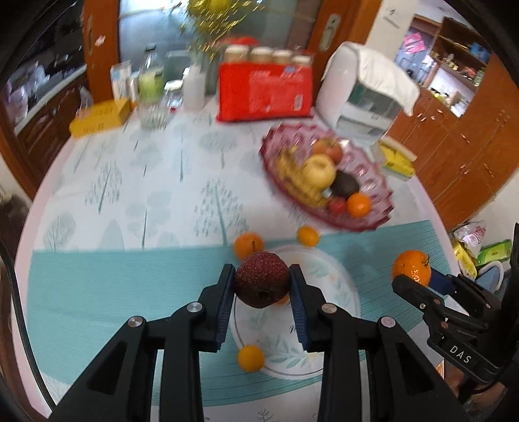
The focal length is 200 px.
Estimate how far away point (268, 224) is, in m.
0.325
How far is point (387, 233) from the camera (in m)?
0.370
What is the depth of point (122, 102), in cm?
38.8
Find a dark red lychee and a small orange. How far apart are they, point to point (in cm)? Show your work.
Dark red lychee: pixel (262, 280), depth: about 10.6 cm
Small orange: pixel (250, 358), depth: about 19.0 cm
Gap across the image: about 12.6 cm
Depth gap = 19.0 - 10.6 = 8.4 cm
Total distance = sqrt(gap across the image^2 + depth gap^2) = sqrt(12.6^2 + 8.4^2) = 15.1 cm
